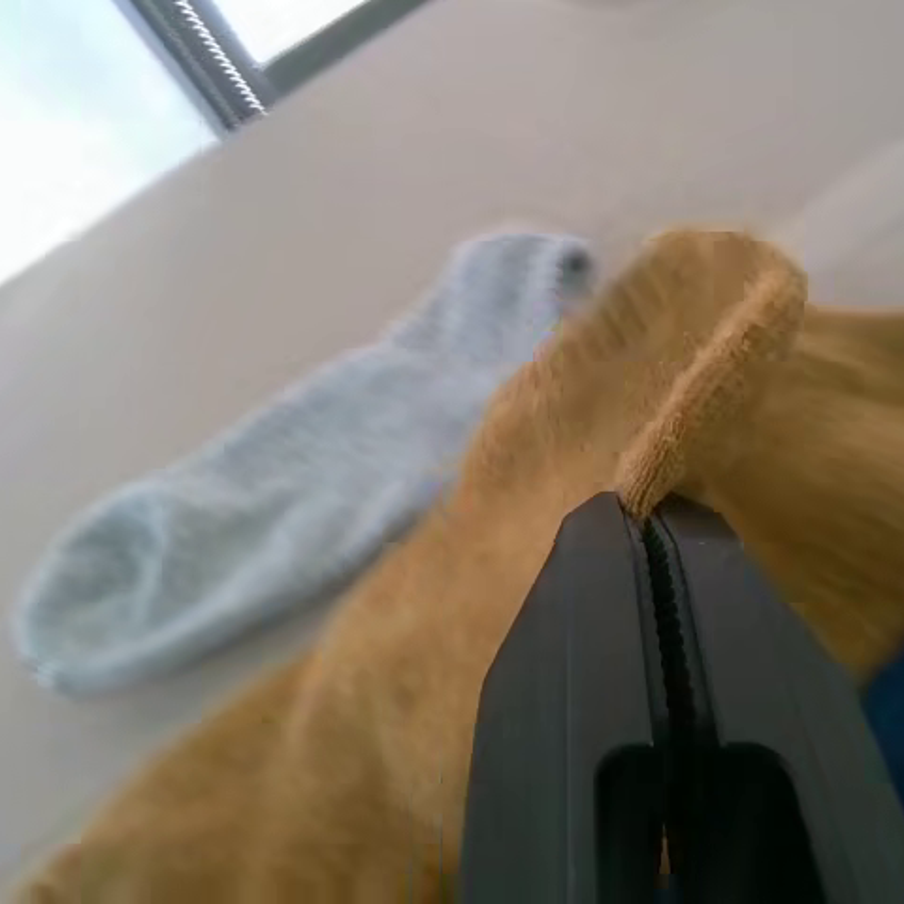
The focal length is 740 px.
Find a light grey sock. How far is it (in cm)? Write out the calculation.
Pixel: (279, 500)
Opposite edges: (34, 675), (588, 285)
Span in pixels = sqrt((588 - 34)**2 + (675 - 285)**2) = 678 px
True span ~ 19.5 cm
Distance from the camera = focal length * true span / span in pixels = 740 * 19.5 / 678 = 21.3 cm
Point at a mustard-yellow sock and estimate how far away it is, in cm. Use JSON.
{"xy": [714, 407], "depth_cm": 10.1}
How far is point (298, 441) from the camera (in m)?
0.233
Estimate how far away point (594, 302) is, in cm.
15.4
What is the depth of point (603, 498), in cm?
8.8
